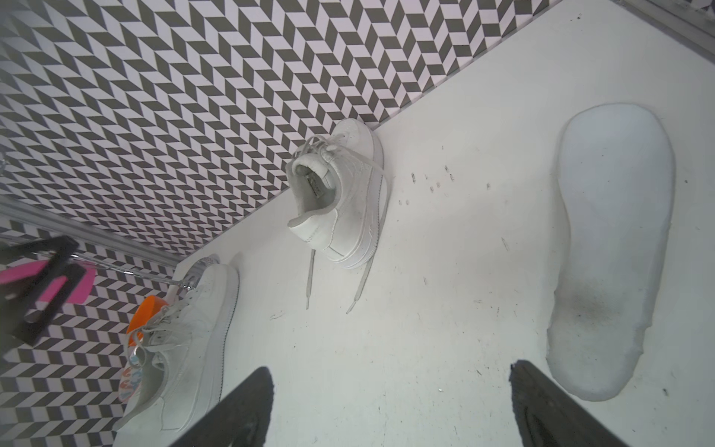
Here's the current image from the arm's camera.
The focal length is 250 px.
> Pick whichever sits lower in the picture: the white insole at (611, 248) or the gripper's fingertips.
In the picture, the gripper's fingertips appear lower than the white insole at (611, 248).
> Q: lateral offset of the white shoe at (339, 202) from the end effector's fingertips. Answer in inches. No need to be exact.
Maybe 2 inches to the left.
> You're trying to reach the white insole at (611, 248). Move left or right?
Looks like right.
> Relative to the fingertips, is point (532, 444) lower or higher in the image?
In the image, point (532, 444) appears lower than the fingertips.
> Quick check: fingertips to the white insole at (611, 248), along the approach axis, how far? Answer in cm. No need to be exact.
Around 13 centimeters forward.
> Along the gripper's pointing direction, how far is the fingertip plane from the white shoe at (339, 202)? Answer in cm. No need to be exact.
Roughly 23 centimeters ahead of the tips.
